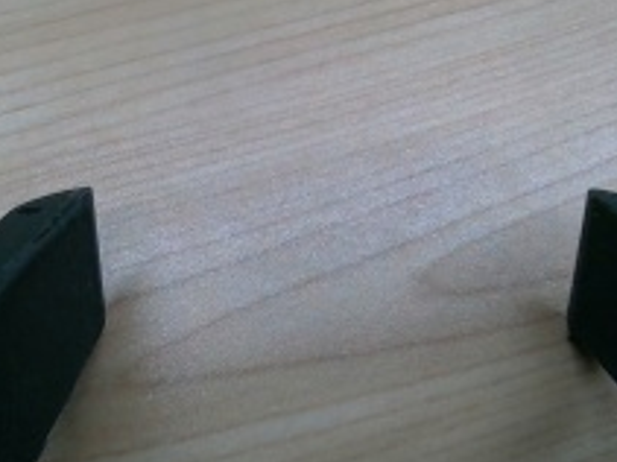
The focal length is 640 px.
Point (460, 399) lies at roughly 102 mm from the camera.
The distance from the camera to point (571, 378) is 104 mm.
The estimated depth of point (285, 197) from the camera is 115 mm.
